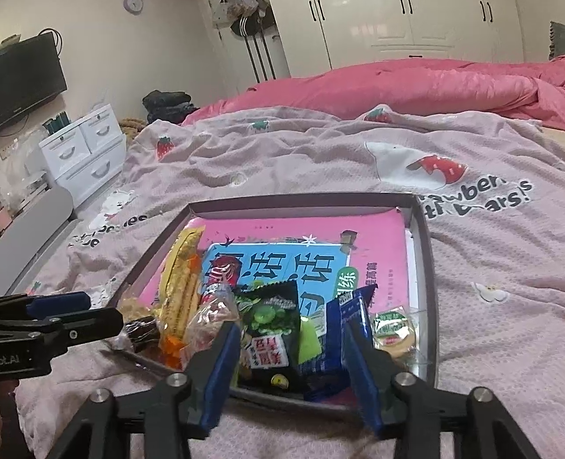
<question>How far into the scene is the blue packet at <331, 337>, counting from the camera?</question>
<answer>15.4 cm.</answer>
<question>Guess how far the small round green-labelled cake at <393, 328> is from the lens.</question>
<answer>15.8 cm.</answer>
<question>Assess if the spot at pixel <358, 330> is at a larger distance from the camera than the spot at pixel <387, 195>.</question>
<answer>No.</answer>
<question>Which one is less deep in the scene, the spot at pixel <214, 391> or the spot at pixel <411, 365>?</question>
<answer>The spot at pixel <214, 391>.</answer>
